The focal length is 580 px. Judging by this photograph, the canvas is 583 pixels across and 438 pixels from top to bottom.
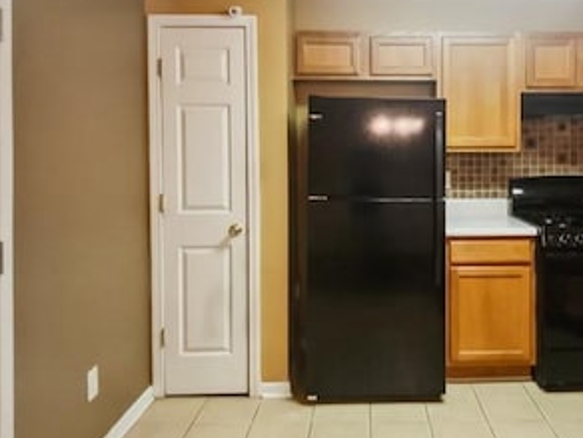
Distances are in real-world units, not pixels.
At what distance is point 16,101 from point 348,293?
1757 mm

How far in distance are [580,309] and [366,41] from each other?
6.65 ft

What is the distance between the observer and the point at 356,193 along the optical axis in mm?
3023

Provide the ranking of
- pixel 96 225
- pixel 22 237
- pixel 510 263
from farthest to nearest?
pixel 510 263 → pixel 96 225 → pixel 22 237

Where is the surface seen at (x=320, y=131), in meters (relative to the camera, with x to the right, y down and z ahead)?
(0.17, -0.46, 3.01)

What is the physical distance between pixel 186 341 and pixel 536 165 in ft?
8.00

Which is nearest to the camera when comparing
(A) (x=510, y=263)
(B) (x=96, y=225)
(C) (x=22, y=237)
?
(C) (x=22, y=237)

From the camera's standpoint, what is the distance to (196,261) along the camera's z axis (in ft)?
10.7

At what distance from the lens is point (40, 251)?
2234mm

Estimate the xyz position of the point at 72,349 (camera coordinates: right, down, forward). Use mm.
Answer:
(-839, 508, 2496)

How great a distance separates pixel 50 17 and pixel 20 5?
20 centimetres

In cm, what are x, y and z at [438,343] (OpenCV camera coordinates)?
(80, 66, 306)

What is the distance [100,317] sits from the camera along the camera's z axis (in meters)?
2.73

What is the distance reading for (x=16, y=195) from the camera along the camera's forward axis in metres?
2.07

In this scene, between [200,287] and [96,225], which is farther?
[200,287]

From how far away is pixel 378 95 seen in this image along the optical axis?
145 inches

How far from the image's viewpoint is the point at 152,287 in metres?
3.29

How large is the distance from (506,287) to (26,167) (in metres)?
2.44

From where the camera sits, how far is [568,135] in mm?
3638

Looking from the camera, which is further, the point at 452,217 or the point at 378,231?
the point at 452,217

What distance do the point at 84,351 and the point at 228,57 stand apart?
1.60m

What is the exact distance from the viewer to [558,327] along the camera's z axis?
309cm

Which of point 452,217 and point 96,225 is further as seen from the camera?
point 452,217
